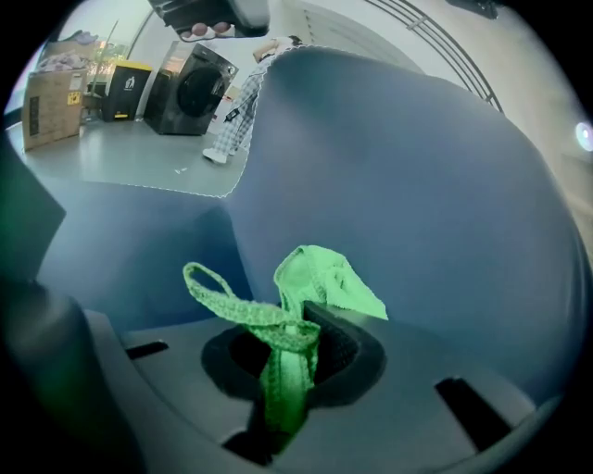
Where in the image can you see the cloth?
(315, 277)

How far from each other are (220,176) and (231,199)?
3.364 ft

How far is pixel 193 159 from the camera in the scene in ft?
2.974

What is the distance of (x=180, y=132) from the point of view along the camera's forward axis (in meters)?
0.953

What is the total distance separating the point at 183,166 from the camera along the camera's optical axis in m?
0.797

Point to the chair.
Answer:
(418, 184)

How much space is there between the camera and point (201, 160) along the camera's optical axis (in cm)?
96.7

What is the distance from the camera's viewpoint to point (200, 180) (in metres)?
0.823

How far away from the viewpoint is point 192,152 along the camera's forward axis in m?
0.951

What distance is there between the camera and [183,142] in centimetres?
95.8

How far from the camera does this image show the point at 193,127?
103.7cm

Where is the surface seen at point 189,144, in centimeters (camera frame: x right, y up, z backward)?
(-98.5, 84.7, -98.8)

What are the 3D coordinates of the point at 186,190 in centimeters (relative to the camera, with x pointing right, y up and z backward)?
(-65.4, 27.3, -70.2)
